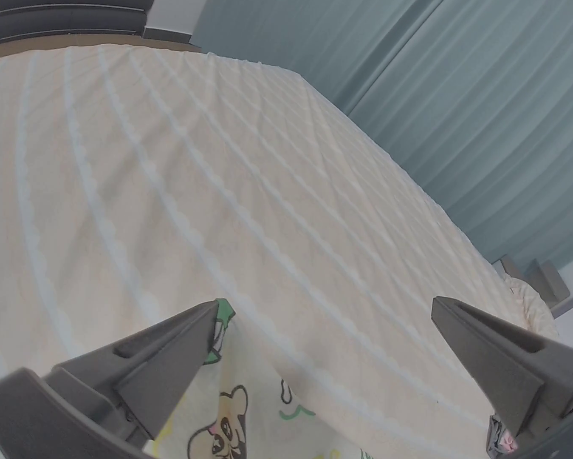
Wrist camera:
The camera depth at the surface at (394, 212) is 53 centimeters.
Measured from the camera, the farther of the surface at (301, 200) and the surface at (265, 237) is the surface at (301, 200).
From the lens, the surface at (484, 278) is about 61 centimeters away.
The estimated depth of the surface at (336, 287) from the camera is 29 centimeters.
Of the surface at (493, 33) and the surface at (265, 15), the camera is closer to the surface at (493, 33).
Straight-line distance, the surface at (265, 15) to the surface at (336, 287): 169 centimeters.
